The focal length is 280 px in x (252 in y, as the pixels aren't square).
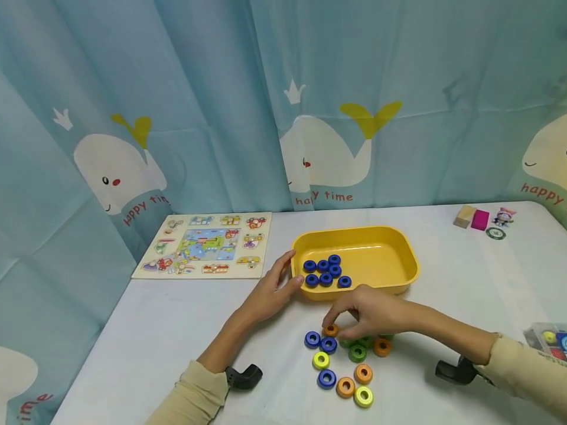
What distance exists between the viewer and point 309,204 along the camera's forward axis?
754 millimetres

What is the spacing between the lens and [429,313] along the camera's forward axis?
1.244 feet

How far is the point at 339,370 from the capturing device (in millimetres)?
458

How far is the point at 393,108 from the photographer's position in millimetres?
538

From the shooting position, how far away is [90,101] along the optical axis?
0.59 meters

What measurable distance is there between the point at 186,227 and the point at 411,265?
56.7 cm

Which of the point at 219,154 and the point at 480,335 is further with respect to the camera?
the point at 219,154

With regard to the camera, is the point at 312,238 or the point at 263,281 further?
the point at 312,238

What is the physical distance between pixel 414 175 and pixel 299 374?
0.54 m

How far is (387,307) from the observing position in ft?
1.28

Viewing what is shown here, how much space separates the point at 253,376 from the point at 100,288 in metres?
0.34

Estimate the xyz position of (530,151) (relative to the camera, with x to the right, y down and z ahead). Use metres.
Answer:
(0.572, -0.157, 0.617)

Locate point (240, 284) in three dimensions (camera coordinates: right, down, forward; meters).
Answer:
(-0.091, 0.172, 0.612)

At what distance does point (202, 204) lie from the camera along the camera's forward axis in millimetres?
782

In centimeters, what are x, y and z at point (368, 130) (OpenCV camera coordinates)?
(17.6, -18.9, 57.2)

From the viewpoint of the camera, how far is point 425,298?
51.5 cm

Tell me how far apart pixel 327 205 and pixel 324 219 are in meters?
0.05

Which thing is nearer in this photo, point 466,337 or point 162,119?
point 466,337

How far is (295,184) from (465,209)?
41.8cm

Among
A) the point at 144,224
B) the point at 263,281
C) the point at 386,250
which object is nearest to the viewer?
the point at 263,281

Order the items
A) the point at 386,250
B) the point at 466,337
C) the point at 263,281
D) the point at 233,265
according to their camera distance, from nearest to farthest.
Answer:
the point at 466,337, the point at 263,281, the point at 386,250, the point at 233,265

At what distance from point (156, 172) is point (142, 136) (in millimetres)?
115

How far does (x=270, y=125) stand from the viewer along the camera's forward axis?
60.8 centimetres
